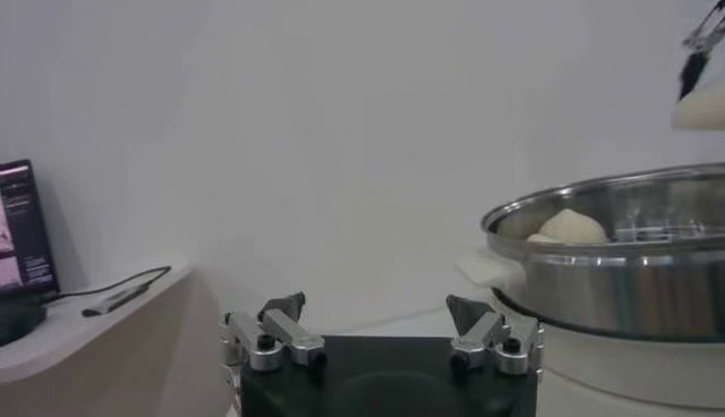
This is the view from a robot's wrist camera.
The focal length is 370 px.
Need depth of the point at [185, 187] from the camera.
Answer: Approx. 70.9 centimeters.
Can you tell how much farther the camera is from the point at [347, 94] than from the point at [519, 200]?
Answer: Approx. 20.1 centimeters.
Camera-to-point at [355, 240] range?
Answer: Approx. 71.8 centimeters.
Estimate the real-world distance between the point at [355, 240] and the point at [331, 286].
Answer: Approx. 10.2 centimeters.
What is the direct line distance between the point at [296, 69] and the point at [185, 187]?
Answer: Approx. 30.6 centimeters.
What's the distance to the point at [296, 69] from the camera position?
Answer: Approx. 68.0 centimeters.
depth of the point at [331, 286]
Answer: Approx. 73.0 centimeters.
